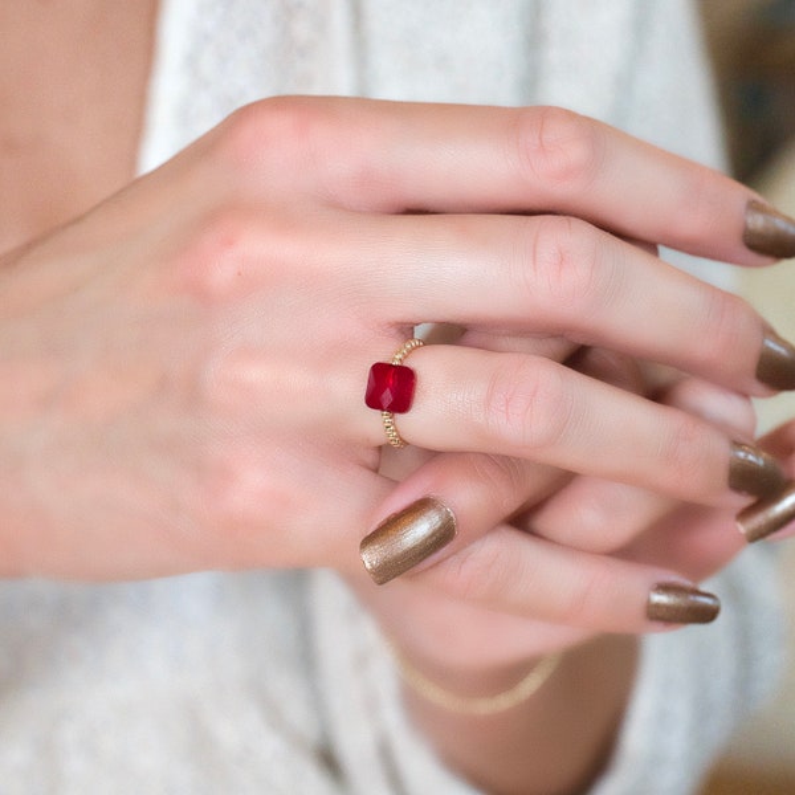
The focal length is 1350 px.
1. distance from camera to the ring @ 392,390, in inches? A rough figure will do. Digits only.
10
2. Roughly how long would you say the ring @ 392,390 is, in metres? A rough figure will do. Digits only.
0.02
